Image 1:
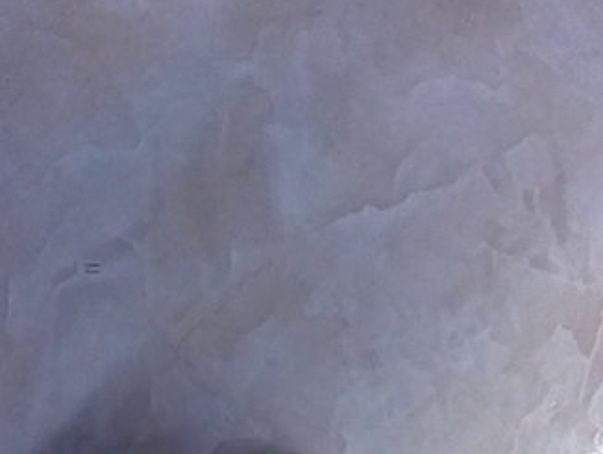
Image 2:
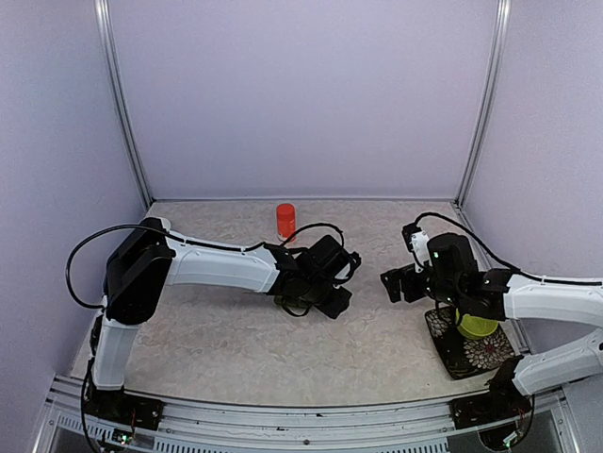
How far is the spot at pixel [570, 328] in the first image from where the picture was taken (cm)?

13.9 centimetres

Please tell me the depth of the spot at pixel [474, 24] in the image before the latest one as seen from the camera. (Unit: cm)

15.6 centimetres

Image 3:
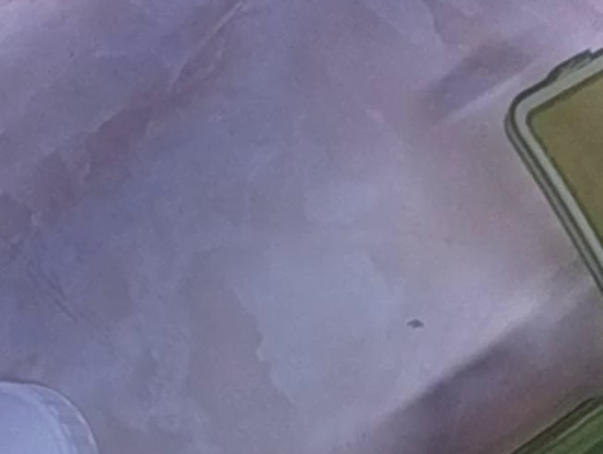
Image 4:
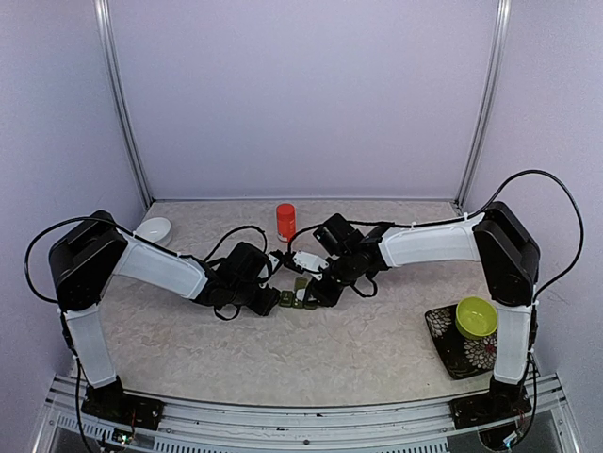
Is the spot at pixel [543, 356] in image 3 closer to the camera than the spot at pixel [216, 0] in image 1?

yep

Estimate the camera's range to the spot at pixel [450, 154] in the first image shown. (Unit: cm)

14.7 centimetres

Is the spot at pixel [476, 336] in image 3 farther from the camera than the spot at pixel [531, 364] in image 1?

nope

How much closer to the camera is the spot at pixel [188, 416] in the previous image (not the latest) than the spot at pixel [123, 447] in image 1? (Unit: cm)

2.0 centimetres

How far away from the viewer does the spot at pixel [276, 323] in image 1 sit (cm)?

13.5 centimetres

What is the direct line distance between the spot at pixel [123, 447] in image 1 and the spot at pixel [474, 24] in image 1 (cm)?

12.9 centimetres

